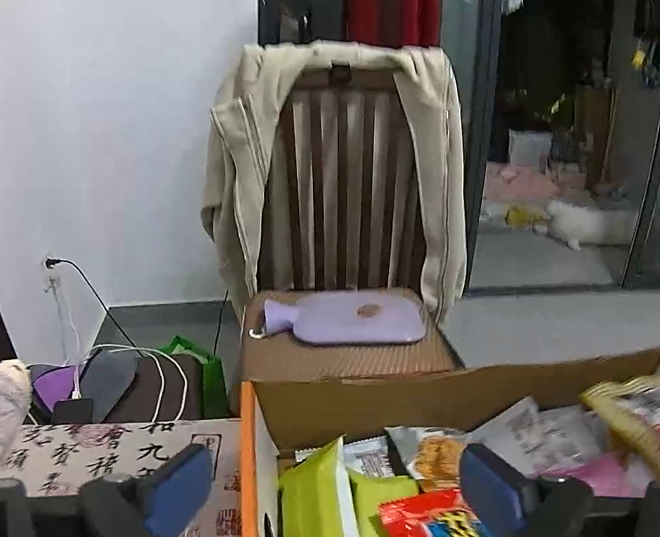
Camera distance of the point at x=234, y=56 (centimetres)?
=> 143.0cm.
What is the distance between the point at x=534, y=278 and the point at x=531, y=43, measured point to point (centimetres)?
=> Around 181.7cm, point to point.
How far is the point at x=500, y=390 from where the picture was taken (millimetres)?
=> Maybe 333mm.
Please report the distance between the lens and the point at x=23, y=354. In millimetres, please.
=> 1049mm from the camera.
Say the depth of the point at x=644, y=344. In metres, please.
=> It's roughly 1.737m from the lens.
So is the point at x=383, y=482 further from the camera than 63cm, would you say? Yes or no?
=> No.
